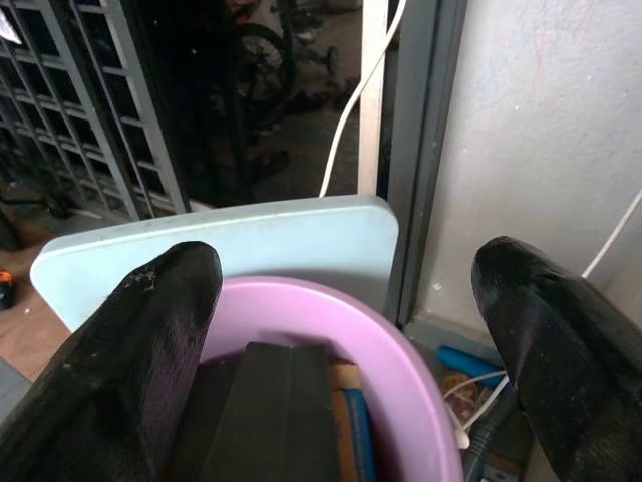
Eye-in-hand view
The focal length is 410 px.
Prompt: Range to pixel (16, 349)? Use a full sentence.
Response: Relative to the camera, pixel (16, 349) sits at a depth of 101.7 cm.

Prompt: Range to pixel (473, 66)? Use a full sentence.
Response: Relative to the camera, pixel (473, 66) sits at a depth of 59.2 cm.

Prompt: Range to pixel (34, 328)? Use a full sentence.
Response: Relative to the camera, pixel (34, 328) sits at a depth of 106.1 cm.

